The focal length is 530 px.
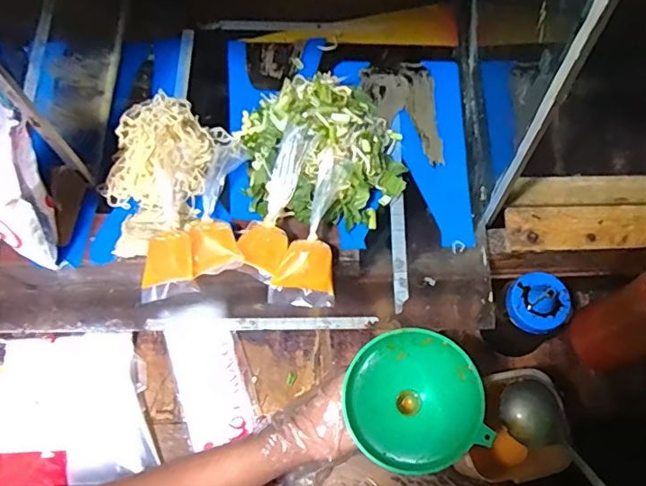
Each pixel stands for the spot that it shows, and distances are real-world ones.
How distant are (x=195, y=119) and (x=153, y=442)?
334mm

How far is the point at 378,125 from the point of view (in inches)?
20.54

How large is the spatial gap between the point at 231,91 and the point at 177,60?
7.0cm

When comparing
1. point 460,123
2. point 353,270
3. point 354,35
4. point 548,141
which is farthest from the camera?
point 548,141

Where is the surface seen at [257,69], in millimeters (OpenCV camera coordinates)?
(-66, -179, 584)

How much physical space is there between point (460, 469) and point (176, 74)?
0.51m

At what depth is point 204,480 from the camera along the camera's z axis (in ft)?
1.40

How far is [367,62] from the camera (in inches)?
23.14

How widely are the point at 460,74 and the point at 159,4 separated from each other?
34.1 centimetres

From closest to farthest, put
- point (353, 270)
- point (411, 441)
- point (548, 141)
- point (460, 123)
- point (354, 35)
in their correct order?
point (411, 441) → point (353, 270) → point (460, 123) → point (354, 35) → point (548, 141)

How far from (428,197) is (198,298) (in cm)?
27.7

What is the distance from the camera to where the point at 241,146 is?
20.83 inches

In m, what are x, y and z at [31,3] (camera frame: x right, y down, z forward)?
(-0.312, -0.255, 0.633)

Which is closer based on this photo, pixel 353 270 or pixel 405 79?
pixel 353 270

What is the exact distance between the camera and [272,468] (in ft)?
1.45

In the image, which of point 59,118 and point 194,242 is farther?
point 59,118

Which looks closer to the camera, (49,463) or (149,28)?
(49,463)

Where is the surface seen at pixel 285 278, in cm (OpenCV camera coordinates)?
(-3.2, 3.2, 46.5)

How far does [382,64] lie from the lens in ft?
1.92

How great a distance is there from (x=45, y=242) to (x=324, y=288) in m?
0.24

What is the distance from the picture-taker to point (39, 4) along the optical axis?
63.6 centimetres

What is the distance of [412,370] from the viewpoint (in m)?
0.47

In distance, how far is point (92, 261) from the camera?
496 mm
